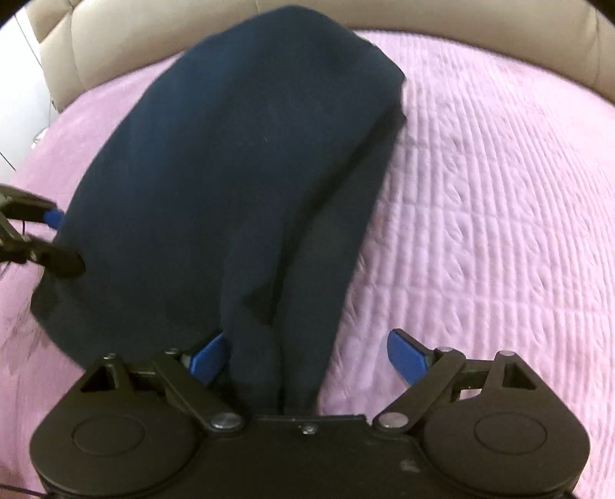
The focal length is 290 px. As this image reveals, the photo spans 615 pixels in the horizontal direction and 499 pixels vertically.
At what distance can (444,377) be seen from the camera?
0.235ft

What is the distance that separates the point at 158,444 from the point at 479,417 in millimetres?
68

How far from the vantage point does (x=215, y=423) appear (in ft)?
0.17

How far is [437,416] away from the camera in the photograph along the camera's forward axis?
53mm

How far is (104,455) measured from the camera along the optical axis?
0.117 ft

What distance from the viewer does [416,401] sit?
6.1 cm

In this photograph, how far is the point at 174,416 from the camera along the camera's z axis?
0.172ft

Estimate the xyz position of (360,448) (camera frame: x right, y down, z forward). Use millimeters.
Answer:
(9, 34, 47)

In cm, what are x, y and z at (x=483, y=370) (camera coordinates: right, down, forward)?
(5.5, 3.2, 7.6)

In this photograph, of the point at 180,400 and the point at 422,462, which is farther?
the point at 180,400

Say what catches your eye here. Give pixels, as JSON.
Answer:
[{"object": "beige padded headboard", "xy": [115, 50]}]

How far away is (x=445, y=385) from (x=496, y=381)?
1.7 centimetres

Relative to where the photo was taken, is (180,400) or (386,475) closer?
(386,475)

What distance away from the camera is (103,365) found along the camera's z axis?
7.0 centimetres

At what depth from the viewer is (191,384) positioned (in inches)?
2.69

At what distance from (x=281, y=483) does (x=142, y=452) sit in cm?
2.7
